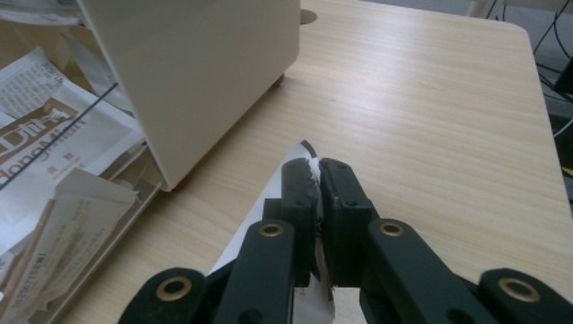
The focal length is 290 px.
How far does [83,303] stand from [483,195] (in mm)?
219

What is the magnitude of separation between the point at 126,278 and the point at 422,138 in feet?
0.65

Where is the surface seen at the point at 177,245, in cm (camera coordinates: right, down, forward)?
(-5.7, 4.4, 15.3)

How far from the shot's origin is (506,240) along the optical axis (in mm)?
154

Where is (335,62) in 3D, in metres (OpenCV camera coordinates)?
(0.046, -0.092, 0.274)

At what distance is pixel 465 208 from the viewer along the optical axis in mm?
168

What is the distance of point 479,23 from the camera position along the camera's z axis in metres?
0.33

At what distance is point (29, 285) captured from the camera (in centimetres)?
10.3

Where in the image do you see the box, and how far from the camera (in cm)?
(203, 74), 14.3 cm

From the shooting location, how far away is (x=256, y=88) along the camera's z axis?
0.20 metres

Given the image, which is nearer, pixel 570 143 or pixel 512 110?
pixel 512 110

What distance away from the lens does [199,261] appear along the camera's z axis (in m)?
0.15

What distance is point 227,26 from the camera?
14.7 cm

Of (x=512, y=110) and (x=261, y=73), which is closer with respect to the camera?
(x=261, y=73)

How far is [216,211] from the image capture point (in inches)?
6.55

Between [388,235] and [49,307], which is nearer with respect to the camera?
[388,235]

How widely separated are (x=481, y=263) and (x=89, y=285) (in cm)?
19.2
